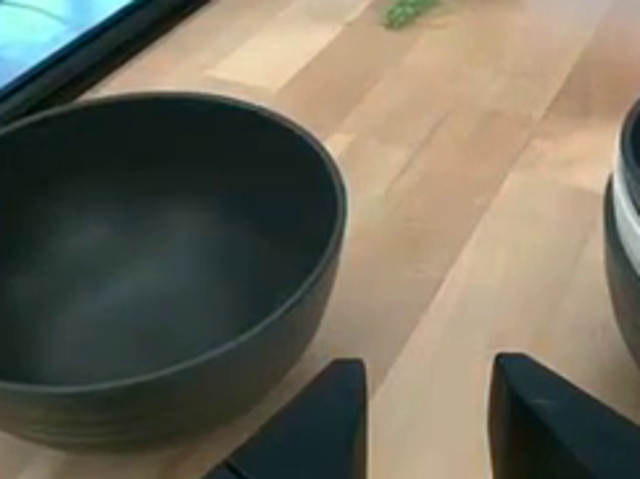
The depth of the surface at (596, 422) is 0.085 m.
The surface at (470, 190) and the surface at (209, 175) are 0.125 m apart.
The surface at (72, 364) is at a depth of 0.310 m.
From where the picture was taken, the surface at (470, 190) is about 0.393 m away.
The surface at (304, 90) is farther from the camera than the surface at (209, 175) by 0.129 m.
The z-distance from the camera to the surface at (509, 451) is 0.090 m.
